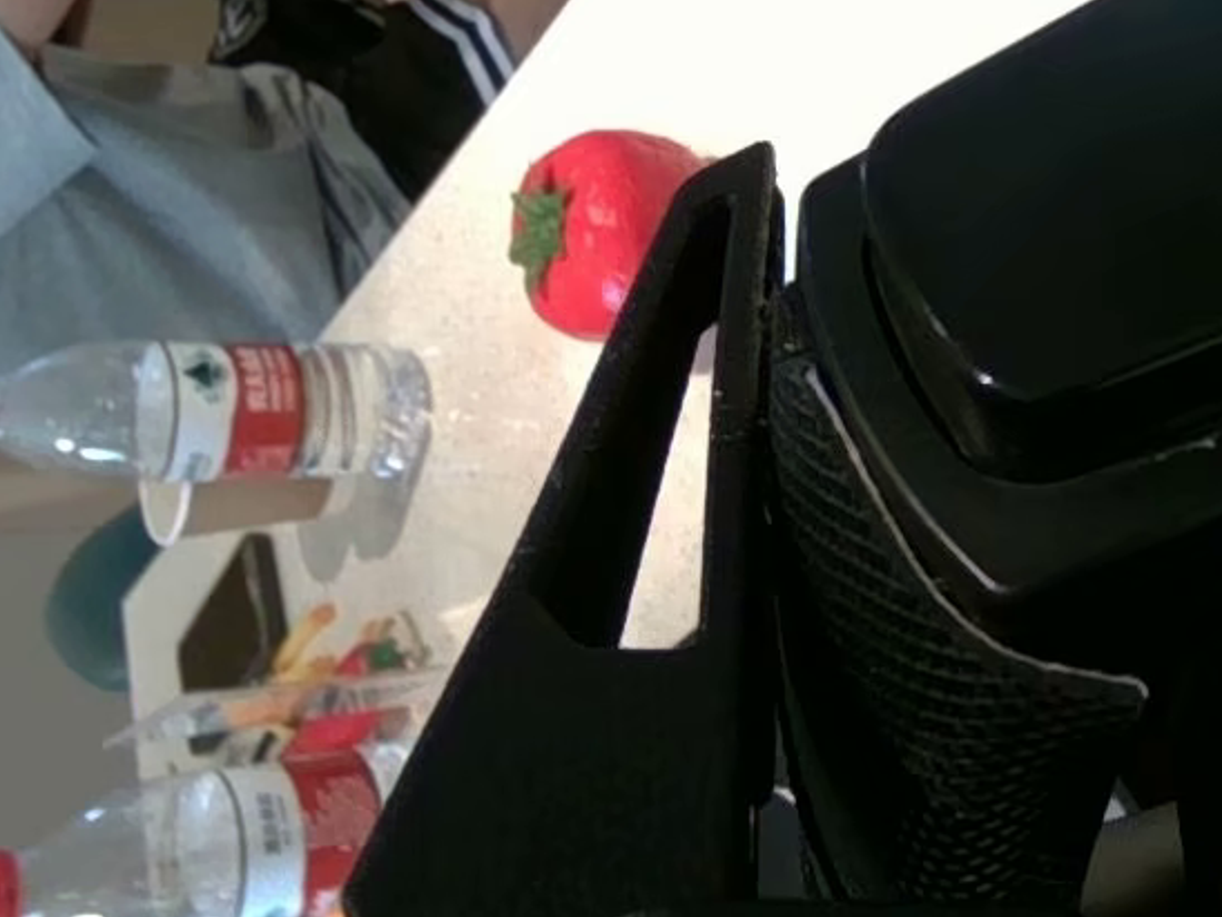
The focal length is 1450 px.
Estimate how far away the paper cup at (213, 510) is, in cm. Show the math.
Actual span ~ 8.6 cm
Opposite edges: (144, 514), (326, 506)
Span in pixels = sqrt((326 - 144)**2 + (514 - 506)**2) = 182 px
Distance = focal length * actual span / span in pixels = 1450 * 8.6 / 182 = 68.5 cm
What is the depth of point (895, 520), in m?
0.096
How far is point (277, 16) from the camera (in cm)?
123.0
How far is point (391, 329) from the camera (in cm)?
73.3
